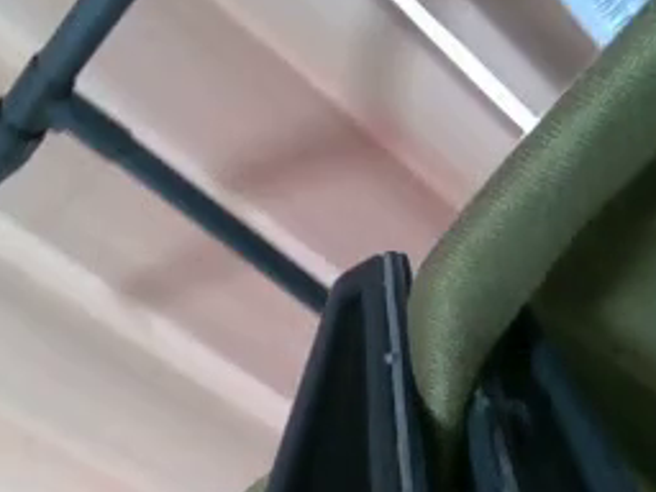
**What is the depth value of the point at x=149, y=485 in centimetres? Format: JSON**
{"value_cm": 95.6}

**Depth to the point at x=60, y=62, please. Report lengths in centimetres. Format: JSON**
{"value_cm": 44.9}

**Work out how far the point at x=152, y=234 is from the camera's viewpoint. Report lengths in centimetres. Format: JSON**
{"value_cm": 79.4}

